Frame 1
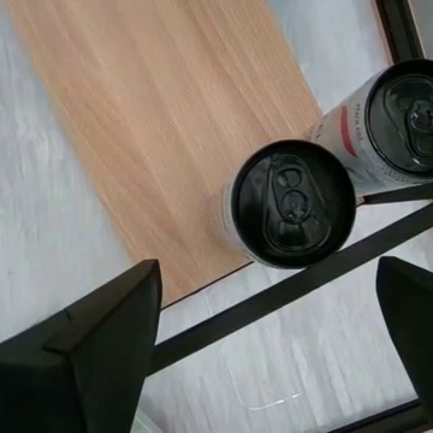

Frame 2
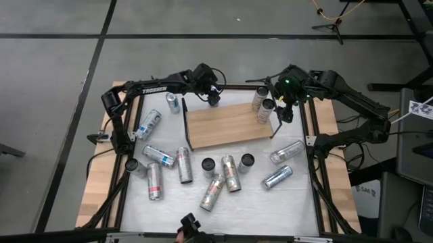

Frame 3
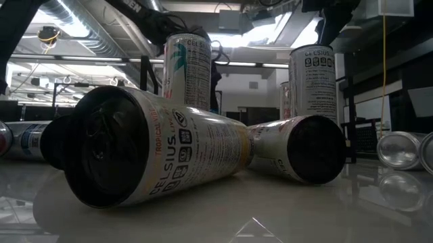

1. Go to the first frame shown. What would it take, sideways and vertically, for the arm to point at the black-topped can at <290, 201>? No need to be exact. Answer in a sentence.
Before approaching the black-topped can at <290, 201>, the arm must first move 15 millimetres right and 4 millimetres up.
